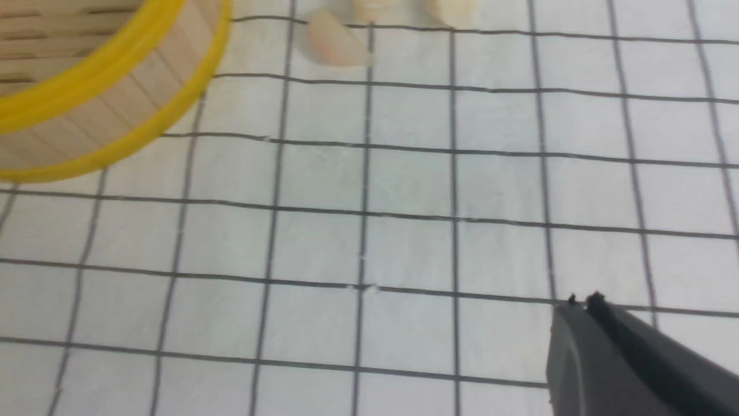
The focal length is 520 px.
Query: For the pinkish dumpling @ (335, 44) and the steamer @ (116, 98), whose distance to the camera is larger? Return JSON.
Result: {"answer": "pinkish dumpling"}
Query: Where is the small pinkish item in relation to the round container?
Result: The small pinkish item is to the right of the round container.
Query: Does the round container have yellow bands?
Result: Yes, the round container has yellow bands.
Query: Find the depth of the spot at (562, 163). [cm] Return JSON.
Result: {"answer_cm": 28.7}
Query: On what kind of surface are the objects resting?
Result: A white surface with dark grid lines
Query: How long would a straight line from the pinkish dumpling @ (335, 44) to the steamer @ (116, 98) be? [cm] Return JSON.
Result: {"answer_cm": 12.7}
